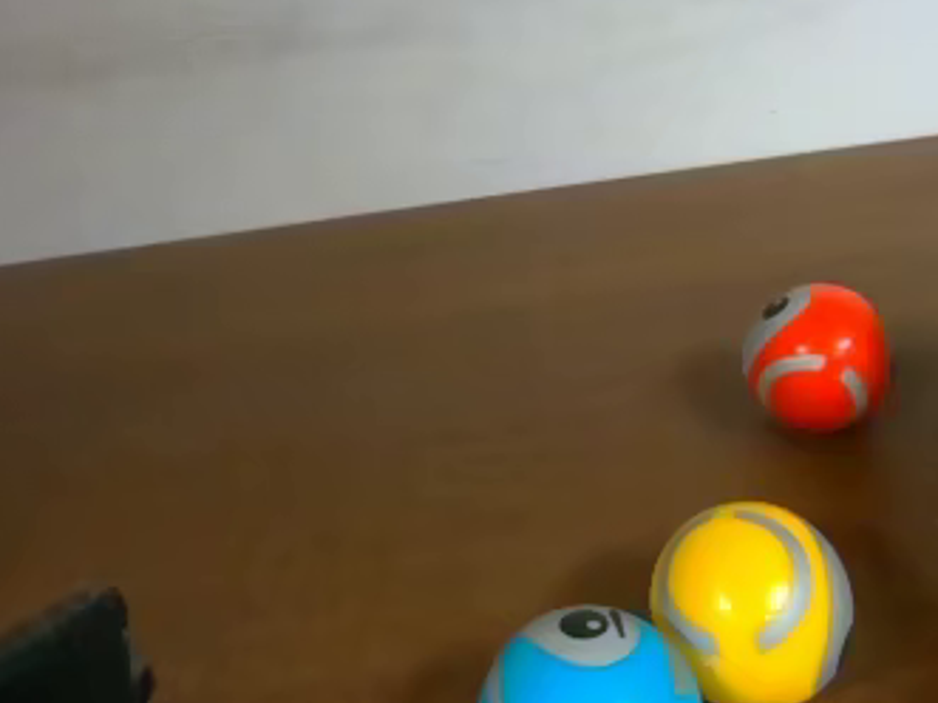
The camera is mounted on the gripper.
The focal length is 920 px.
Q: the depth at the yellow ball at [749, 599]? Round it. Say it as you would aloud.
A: Twenty-five centimetres
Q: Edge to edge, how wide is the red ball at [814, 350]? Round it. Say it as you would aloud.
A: Six centimetres
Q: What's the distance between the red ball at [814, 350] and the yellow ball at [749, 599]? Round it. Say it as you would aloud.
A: Thirteen centimetres
